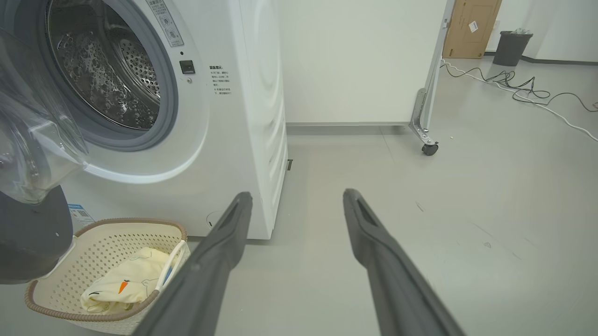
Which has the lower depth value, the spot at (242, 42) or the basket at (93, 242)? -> The spot at (242, 42)
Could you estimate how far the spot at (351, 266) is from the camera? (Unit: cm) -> 56.3 centimetres
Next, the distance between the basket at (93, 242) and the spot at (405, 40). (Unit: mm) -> 1137 millimetres
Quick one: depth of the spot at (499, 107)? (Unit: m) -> 1.278 metres
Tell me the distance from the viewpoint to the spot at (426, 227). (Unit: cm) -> 65.2 centimetres
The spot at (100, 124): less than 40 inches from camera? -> Yes
